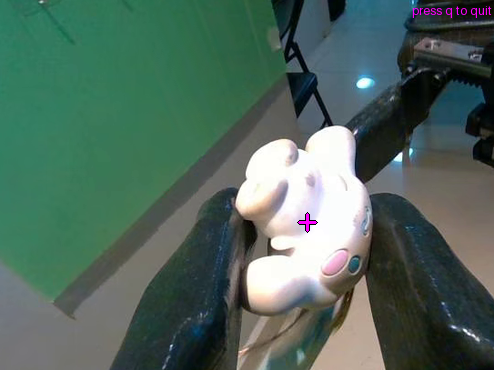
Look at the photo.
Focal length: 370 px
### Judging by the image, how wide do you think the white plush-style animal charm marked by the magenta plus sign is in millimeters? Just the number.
27

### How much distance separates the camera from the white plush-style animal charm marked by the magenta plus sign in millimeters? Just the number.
84

